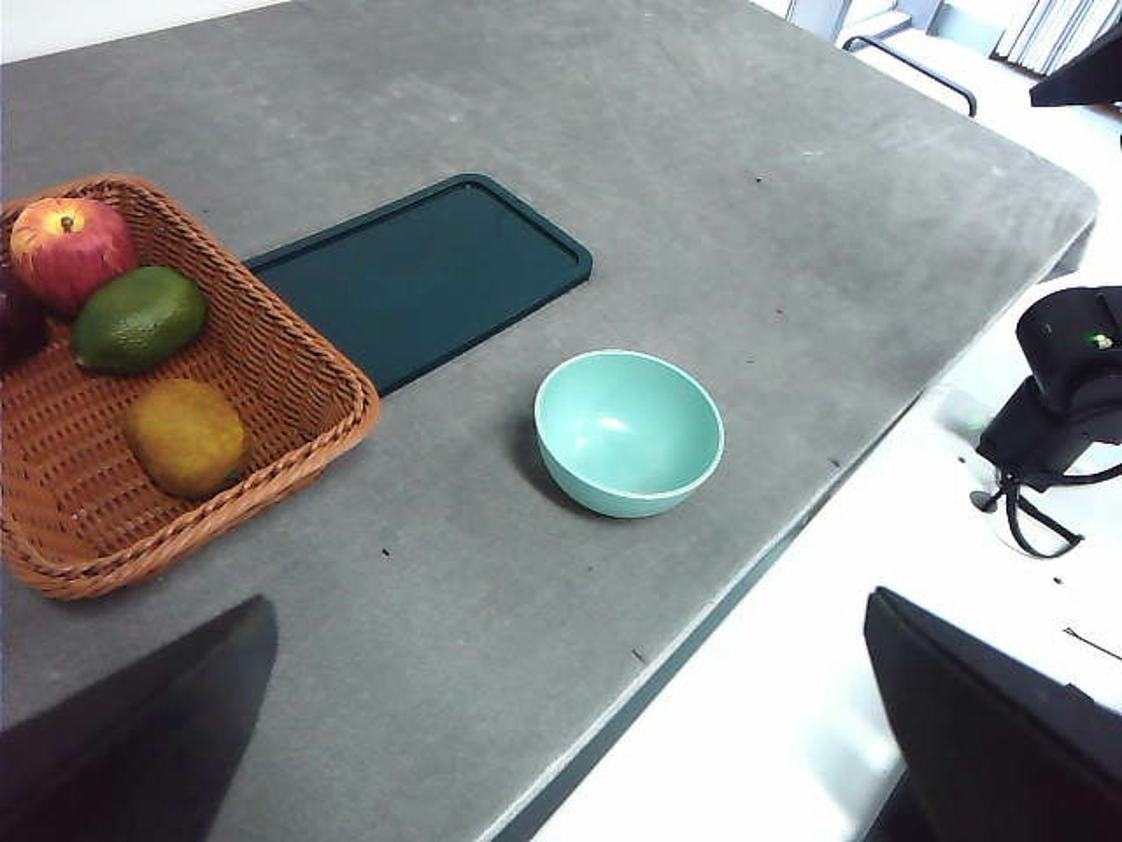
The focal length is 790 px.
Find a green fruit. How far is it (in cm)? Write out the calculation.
Pixel: (146, 314)
Edge pixels: (78, 362), (192, 281)
Apparent size = √((192 - 78)² + (362 - 281)²) = 140 px
Physical size ≈ 8.1 cm
Depth = focal length · physical size / apparent size = 790 · 8.1 / 140 = 45.7 cm
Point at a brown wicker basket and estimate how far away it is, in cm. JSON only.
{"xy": [92, 527], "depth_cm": 43.5}
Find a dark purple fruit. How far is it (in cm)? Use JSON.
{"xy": [21, 314], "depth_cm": 47.9}
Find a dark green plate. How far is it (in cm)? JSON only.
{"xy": [407, 285], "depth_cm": 61.8}
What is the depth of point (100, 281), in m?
0.49
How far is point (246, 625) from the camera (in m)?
0.11
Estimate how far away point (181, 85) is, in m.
0.75
